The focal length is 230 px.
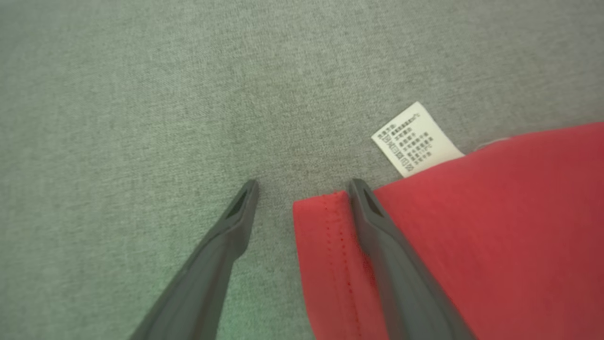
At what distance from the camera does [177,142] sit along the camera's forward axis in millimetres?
100

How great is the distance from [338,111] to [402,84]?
3.1 cm

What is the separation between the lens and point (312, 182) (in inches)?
3.82

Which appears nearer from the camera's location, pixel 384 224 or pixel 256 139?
pixel 384 224

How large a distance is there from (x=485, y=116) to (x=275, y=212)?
0.101 m

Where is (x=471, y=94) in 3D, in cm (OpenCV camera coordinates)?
(7.5, -3.9, 9.9)

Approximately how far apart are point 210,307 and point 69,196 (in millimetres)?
95

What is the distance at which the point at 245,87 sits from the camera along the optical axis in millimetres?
102

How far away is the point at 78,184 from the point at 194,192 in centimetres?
5.7

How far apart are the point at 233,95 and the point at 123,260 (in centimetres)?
8.8

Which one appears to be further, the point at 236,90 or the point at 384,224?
the point at 236,90

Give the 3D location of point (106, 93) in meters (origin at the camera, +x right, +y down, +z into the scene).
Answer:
(-0.094, -0.042, 0.104)

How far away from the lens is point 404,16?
0.105m

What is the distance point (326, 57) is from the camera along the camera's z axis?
103 mm

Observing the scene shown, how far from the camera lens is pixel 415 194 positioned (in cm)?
9.4

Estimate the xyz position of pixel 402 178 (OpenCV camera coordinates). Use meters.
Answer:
(0.042, -0.001, 0.097)

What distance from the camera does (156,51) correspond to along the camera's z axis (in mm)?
106

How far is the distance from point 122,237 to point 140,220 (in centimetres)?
1.1

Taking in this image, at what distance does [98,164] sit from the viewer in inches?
3.96

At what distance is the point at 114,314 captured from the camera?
9.6 centimetres
